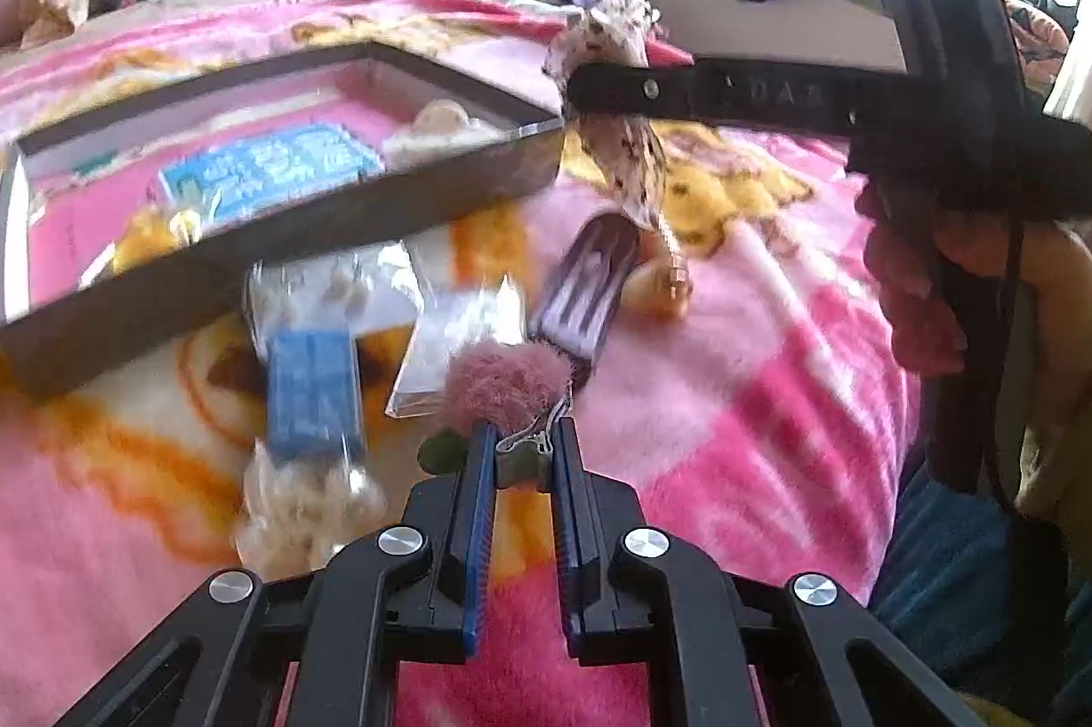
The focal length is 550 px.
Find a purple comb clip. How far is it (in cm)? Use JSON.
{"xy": [582, 296], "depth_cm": 24.1}
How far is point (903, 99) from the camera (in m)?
0.10
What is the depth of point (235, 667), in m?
0.05
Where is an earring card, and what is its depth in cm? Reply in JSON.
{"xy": [335, 287], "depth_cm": 20.6}
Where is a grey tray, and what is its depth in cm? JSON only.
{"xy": [273, 238], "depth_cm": 20.1}
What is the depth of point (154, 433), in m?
0.16
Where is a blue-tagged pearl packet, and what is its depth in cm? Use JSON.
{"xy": [313, 443], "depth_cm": 15.2}
